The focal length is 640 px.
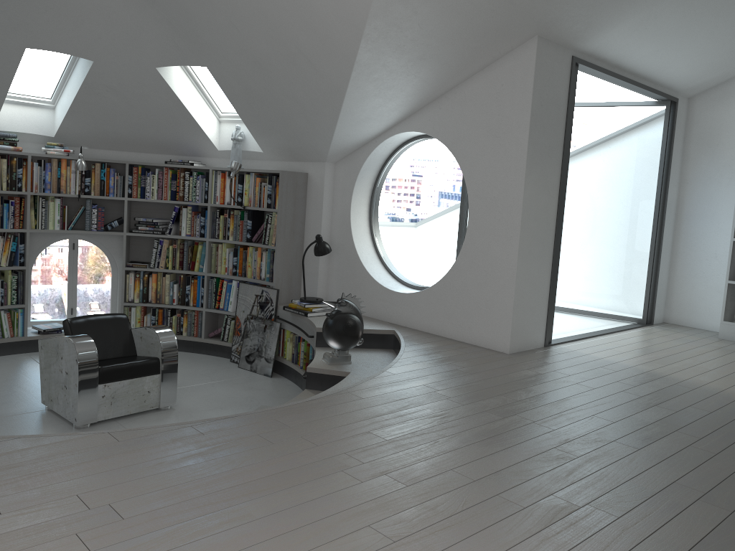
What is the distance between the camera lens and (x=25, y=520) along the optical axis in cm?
211

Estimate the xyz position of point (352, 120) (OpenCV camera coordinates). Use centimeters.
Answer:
(-13, -119, 558)

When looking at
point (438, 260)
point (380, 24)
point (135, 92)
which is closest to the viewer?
point (380, 24)

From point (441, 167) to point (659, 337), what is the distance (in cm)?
2976

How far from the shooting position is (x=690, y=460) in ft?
10.0

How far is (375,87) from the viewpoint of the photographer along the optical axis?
506 centimetres

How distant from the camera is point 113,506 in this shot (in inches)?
88.3

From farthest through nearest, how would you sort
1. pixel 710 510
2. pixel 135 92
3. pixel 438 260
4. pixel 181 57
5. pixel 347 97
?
pixel 438 260, pixel 135 92, pixel 181 57, pixel 347 97, pixel 710 510

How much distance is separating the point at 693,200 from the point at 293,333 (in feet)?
14.7

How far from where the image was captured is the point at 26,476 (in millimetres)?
2416

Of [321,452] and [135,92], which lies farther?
[135,92]

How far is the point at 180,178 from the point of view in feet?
22.7

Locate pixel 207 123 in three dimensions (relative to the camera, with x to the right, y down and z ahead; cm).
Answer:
(-171, -142, 681)

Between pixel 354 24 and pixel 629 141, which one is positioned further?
pixel 629 141

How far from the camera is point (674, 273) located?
700 cm

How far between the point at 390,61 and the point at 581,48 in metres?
1.64

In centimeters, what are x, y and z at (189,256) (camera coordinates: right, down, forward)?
(-197, 0, 703)

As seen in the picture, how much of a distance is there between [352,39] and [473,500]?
124 inches

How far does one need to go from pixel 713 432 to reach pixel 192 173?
5.53m

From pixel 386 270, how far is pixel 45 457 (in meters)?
4.08

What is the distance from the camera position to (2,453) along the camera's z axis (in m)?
2.60

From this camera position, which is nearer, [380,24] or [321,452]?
[321,452]

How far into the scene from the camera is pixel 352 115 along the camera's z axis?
5463mm
